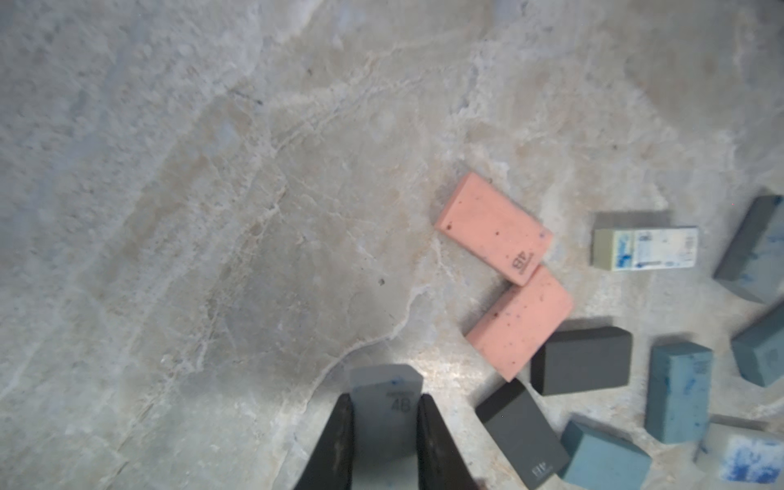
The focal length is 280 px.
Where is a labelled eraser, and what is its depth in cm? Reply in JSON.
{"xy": [480, 218], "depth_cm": 10.7}
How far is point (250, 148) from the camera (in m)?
0.102
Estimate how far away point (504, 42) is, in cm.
11.0
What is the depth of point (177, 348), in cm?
10.7
